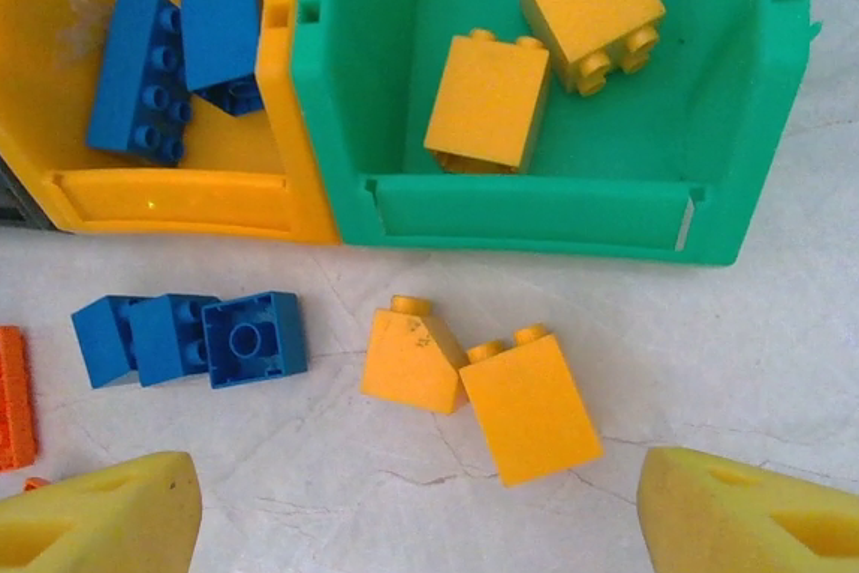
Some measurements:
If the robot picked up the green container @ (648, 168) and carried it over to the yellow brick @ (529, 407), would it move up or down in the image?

down

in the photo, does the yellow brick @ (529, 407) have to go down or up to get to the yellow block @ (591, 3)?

up

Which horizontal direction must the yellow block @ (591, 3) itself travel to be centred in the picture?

left

